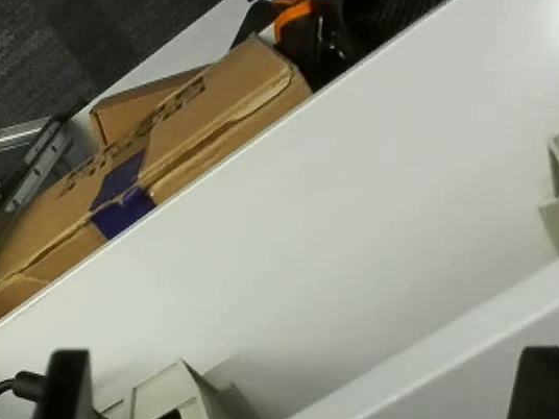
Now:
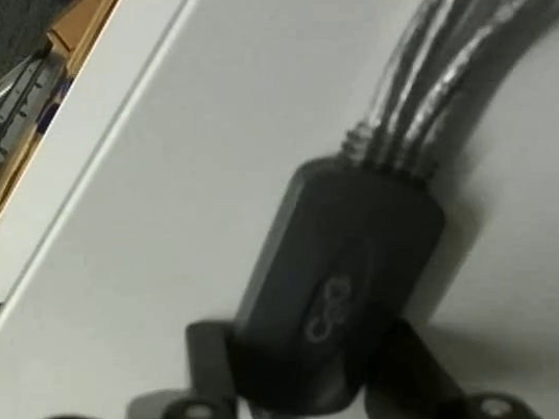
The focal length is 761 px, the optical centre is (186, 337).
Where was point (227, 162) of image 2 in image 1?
out of view
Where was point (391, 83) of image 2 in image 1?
out of view
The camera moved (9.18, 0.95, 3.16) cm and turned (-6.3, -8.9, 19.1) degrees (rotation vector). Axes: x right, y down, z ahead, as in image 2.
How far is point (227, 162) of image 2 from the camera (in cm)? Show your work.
In image 1: out of view, so can't triangulate
Depth by eye ≈ 14.5 cm
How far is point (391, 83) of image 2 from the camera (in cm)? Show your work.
In image 1: out of view, so can't triangulate
Depth by eye ≈ 13.8 cm
